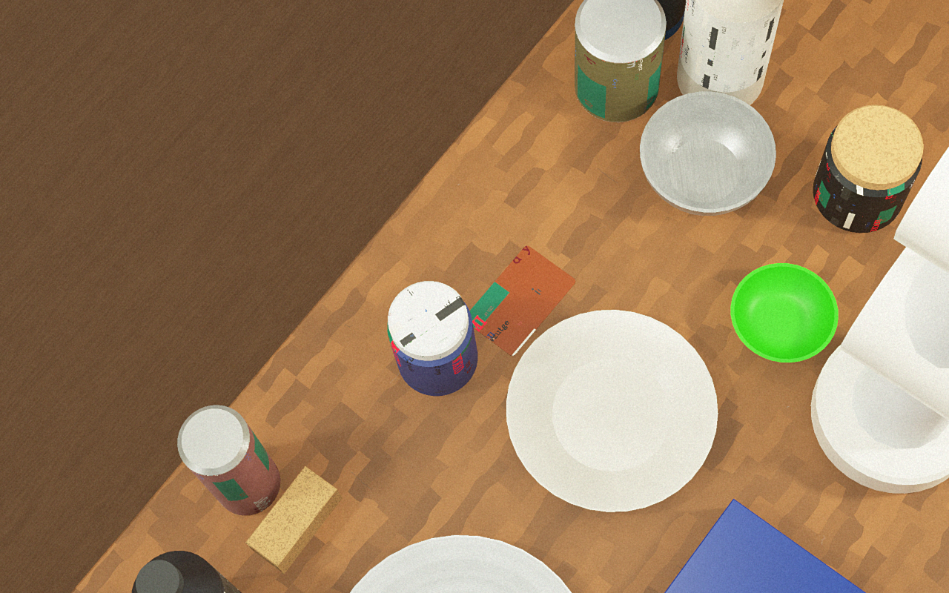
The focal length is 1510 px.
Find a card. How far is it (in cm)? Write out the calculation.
Position in the image: (520, 300)
Opposite edges: (488, 337), (551, 262)
Span in pixels = √((551 − 488)² + (337 − 262)²) = 98 px
Real span ≈ 8.5 cm
Distance = focal length × real span ÷ span in pixels = 1510 × 8.5 ÷ 98 = 131.0 cm
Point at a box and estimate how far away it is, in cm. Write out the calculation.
Position in the image: (294, 519)
Opposite edges: (264, 558), (324, 480)
Span in pixels = √((324 − 264)² + (558 − 480)²) = 98 px
Real span ≈ 7.5 cm
Distance = focal length × real span ÷ span in pixels = 1510 × 7.5 ÷ 98 = 115.6 cm
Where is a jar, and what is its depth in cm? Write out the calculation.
Position in the image: (868, 168)
Opposite edges: (839, 227), (895, 109)
Span in pixels = √((895 − 839)² + (227 − 109)²) = 131 px
Real span ≈ 11.1 cm
Distance = focal length × real span ÷ span in pixels = 1510 × 11.1 ÷ 131 = 127.9 cm
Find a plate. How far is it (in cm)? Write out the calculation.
Position in the image: (612, 411)
Opposite edges: (506, 411), (717, 411)
Span in pixels = 717 − 506 = 211 px
Real span ≈ 16.7 cm
Distance = focal length × real span ÷ span in pixels = 1510 × 16.7 ÷ 211 = 119.5 cm
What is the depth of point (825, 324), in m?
1.221
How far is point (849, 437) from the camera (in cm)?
116.4
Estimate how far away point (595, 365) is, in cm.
123.1
